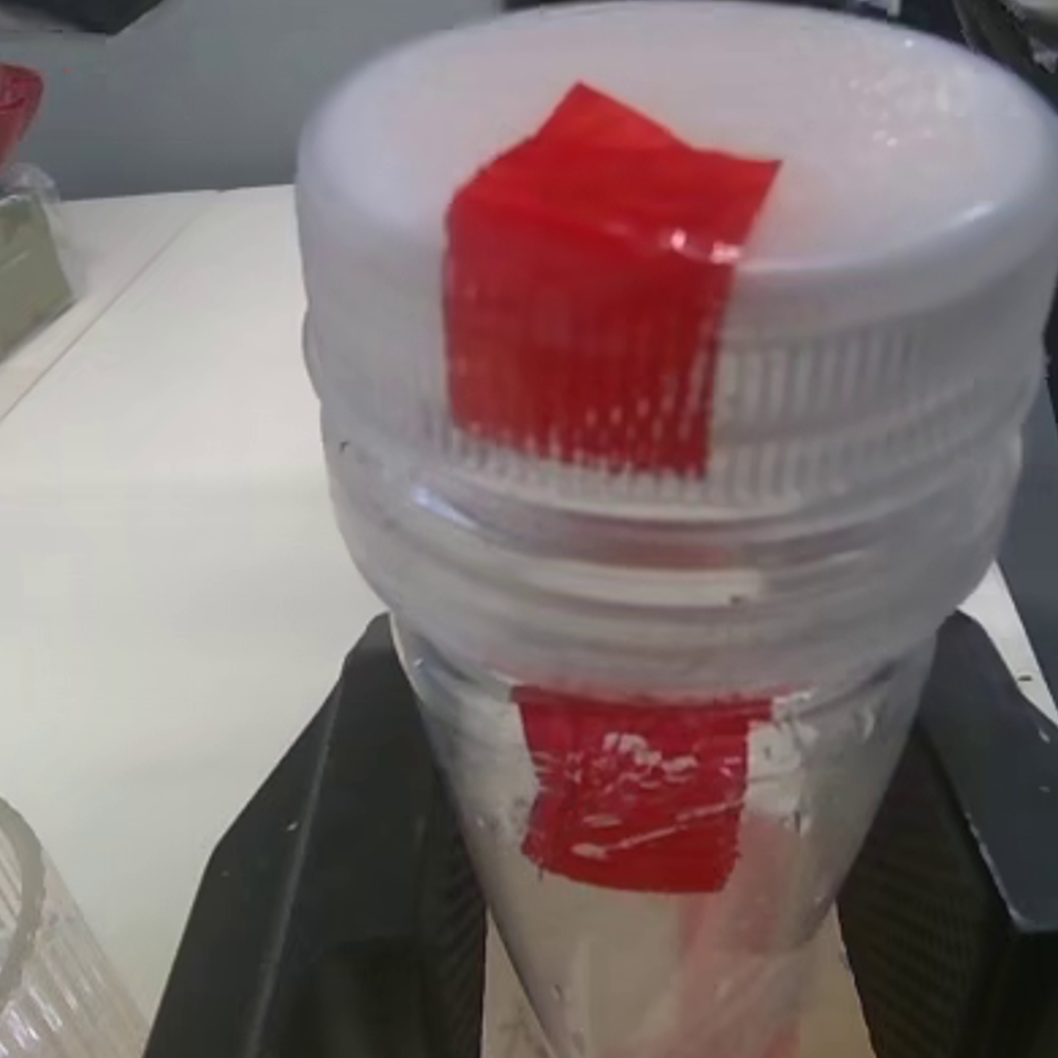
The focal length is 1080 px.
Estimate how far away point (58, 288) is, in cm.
56.2
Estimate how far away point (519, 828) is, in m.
0.061
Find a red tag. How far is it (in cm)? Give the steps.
Pixel: (638, 807)
Endpoints: (541, 788), (745, 798)
Size in the image = sqrt((745 - 541)**2 + (798 - 788)**2) = 204 px
Physical size ~ 1.1 cm
Depth = focal length * physical size / size in the image = 1080 * 1.1 / 204 = 5.8 cm
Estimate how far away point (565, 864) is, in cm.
6.1
